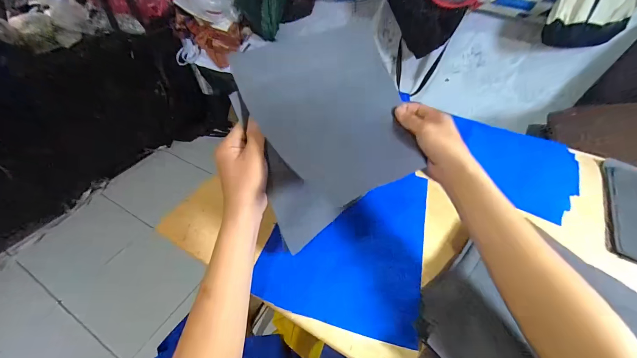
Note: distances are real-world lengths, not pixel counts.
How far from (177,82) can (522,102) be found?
169.6cm

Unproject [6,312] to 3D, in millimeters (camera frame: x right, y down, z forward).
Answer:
(-1421, 610, 1250)

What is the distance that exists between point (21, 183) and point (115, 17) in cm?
85.9

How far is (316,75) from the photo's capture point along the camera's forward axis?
35.7 cm

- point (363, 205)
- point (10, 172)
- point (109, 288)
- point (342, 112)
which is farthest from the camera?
point (109, 288)

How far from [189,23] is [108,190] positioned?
1.005 m

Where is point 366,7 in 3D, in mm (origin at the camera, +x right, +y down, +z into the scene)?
(214, -771, 1234)

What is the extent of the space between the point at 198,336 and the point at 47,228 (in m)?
1.658

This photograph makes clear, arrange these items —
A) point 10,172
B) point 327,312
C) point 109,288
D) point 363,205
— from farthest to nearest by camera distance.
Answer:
point 109,288, point 10,172, point 363,205, point 327,312

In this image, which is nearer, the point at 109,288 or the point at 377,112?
the point at 377,112

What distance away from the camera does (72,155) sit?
1.344 meters

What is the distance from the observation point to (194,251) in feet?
1.383

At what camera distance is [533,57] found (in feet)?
3.333

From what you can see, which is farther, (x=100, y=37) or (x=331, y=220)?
(x=100, y=37)

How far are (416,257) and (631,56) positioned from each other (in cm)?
114.4

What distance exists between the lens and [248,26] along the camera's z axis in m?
1.458

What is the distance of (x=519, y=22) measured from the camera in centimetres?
95.4

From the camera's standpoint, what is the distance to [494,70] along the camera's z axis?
111.4cm

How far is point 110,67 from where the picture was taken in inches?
50.16

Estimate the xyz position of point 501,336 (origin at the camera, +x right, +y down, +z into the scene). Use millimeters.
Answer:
(204, 177, 306)

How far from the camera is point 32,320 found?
136.6cm

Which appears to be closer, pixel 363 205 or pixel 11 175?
pixel 363 205

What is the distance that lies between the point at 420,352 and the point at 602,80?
123.1cm
